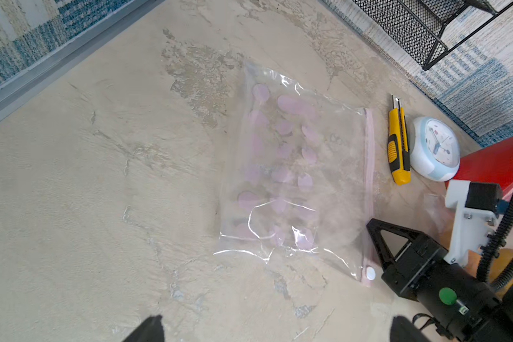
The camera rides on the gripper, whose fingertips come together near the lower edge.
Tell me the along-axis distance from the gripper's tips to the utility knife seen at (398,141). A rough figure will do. 35 cm
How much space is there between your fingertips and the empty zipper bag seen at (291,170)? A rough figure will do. 27 cm
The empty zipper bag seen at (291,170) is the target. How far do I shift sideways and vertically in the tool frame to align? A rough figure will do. right by 2 cm, then down by 5 cm
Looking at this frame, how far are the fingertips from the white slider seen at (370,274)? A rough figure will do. 29 cm
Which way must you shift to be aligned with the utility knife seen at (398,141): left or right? right
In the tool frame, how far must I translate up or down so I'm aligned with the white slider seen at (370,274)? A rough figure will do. down by 17 cm
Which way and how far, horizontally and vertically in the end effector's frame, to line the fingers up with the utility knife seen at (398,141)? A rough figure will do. right by 21 cm, then down by 4 cm
